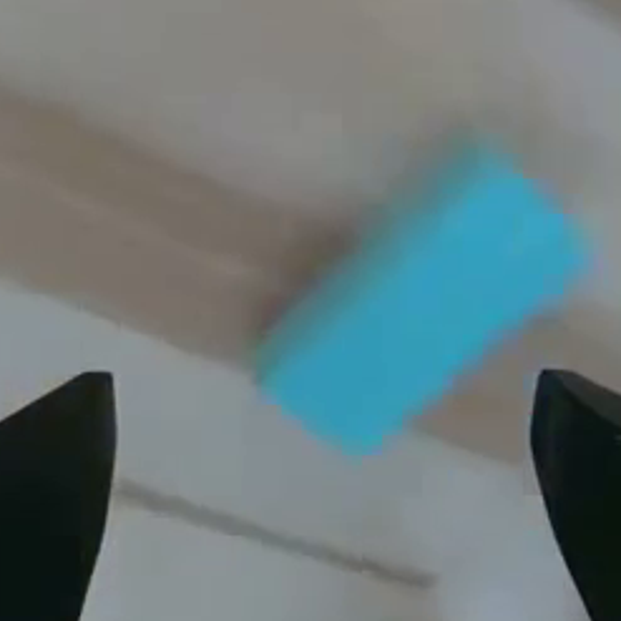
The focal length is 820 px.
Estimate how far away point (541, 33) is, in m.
0.131
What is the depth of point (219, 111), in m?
0.133
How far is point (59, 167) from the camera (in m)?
0.135
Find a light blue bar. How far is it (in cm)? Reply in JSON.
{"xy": [423, 300], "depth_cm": 13.7}
